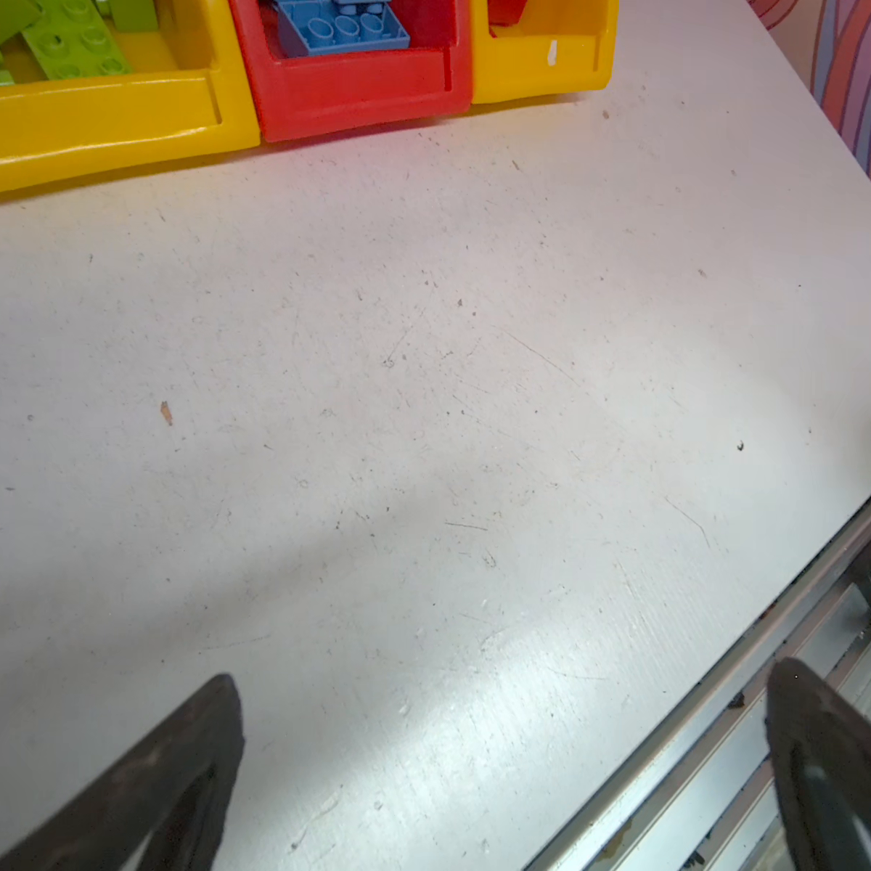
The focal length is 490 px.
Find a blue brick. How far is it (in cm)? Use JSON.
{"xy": [316, 31], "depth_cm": 26.3}
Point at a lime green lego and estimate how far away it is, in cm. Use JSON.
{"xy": [70, 41], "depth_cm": 20.8}
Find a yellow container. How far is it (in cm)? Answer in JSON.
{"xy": [539, 56], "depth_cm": 29.5}
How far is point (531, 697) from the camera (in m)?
0.21
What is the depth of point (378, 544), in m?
0.21
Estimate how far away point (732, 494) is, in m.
0.30
